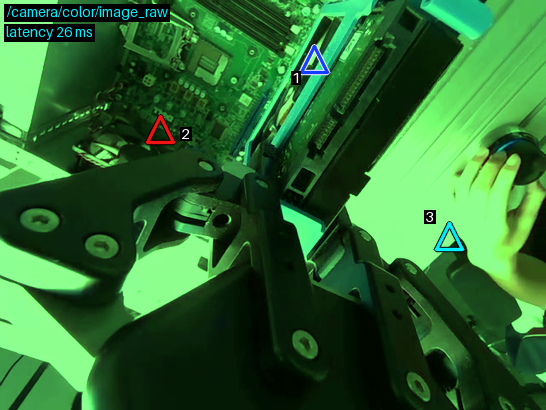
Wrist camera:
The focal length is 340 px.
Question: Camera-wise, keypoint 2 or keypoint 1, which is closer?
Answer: keypoint 1

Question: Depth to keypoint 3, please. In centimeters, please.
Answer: 50.9 centimetres

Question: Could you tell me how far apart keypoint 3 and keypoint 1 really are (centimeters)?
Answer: 43.9 centimetres

